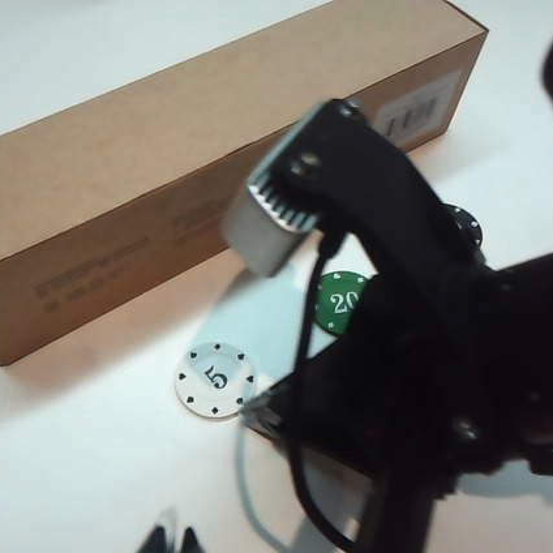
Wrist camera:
Toward the box @ <44, 224>, the white chip @ <215, 374> must move in the image in this vertical direction: up.
In the photo, the white chip @ <215, 374> appears, relative to the box @ <44, 224>, more to the right.
